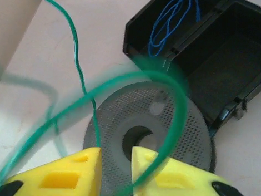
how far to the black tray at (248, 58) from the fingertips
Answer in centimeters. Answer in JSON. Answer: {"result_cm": 35.1}
